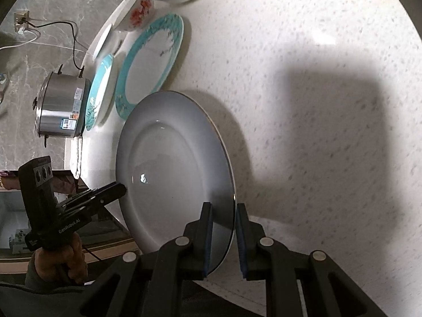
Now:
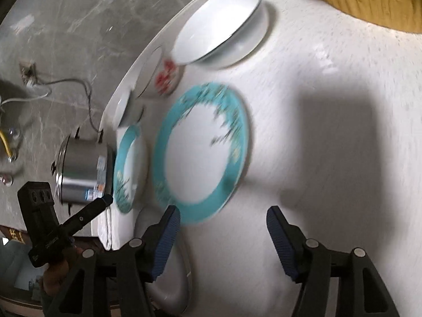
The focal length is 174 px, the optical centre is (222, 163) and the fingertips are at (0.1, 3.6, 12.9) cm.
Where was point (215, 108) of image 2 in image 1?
[169, 30]
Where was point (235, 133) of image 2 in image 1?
[175, 45]
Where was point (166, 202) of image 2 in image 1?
[121, 107]
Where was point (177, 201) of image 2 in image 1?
[129, 104]
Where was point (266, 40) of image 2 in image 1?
out of view
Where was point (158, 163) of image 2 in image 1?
[122, 80]
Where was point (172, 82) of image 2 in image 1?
[145, 17]
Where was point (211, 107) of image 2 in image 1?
[167, 30]
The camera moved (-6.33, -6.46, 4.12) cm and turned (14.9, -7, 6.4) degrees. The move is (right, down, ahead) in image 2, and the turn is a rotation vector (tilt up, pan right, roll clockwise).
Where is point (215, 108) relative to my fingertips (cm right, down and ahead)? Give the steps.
In image 1: (169, 30)
Lens distortion: too large to triangulate
Estimated depth ~ 21.0 cm
Right of the camera ~ -0.8 cm
Down from the camera ~ -6.9 cm
Offset = (right, down, depth) - fingertips = (-0.8, -6.9, 21.0) - (0.1, 3.6, 12.9) = (-0.9, -10.5, 8.1) cm
Would closing now pinch that exact spot? no
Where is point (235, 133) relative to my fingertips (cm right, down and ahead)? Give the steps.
In image 1: (175, 45)
Lens distortion: too large to triangulate
Estimated depth ~ 18.1 cm
Right of the camera = (x - centre x) * depth / focal length = (235 - 222) * 18.1 / 174 = 1.4 cm
Down from the camera = (y - centre y) * depth / focal length = (133 - 163) * 18.1 / 174 = -3.1 cm
Offset = (right, down, depth) - fingertips = (1.4, -3.1, 18.1) - (0.1, 3.6, 12.9) = (1.3, -6.7, 5.2) cm
Would closing now pinch that exact spot? no
